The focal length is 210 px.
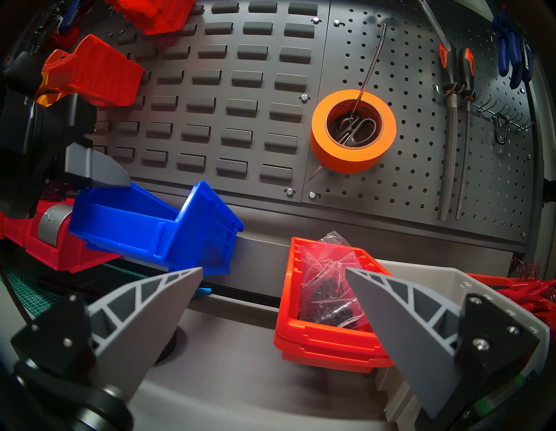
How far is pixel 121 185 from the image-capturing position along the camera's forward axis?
0.18 meters

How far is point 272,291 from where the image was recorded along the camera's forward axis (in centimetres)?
31.7

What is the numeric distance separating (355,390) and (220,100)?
47.1 centimetres

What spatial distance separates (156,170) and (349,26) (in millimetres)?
421

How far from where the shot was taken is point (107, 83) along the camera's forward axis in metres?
0.28

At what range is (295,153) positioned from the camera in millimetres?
331

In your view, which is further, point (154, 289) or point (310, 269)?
point (310, 269)

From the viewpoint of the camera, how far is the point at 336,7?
30.7 cm

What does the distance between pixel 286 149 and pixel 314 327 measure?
26.0 centimetres

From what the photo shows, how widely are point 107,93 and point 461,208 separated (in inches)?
23.92

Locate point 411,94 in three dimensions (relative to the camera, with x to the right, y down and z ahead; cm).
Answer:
(22.1, -19.4, 30.3)

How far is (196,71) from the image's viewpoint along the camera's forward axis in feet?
1.11

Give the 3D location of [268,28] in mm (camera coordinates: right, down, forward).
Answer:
(-9, -317, 319)

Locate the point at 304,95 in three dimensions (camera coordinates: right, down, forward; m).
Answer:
(0.048, -0.188, 0.321)

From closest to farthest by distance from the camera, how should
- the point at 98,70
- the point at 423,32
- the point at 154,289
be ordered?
the point at 154,289 → the point at 98,70 → the point at 423,32

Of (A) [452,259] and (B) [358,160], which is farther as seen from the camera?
(A) [452,259]

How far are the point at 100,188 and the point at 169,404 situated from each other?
0.23m

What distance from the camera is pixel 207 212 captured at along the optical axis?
0.659 feet

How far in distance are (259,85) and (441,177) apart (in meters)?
0.33

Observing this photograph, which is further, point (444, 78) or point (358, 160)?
point (444, 78)

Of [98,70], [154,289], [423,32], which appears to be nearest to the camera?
[154,289]

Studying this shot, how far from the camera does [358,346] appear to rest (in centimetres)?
15.0

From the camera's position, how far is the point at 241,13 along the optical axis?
32.7 centimetres
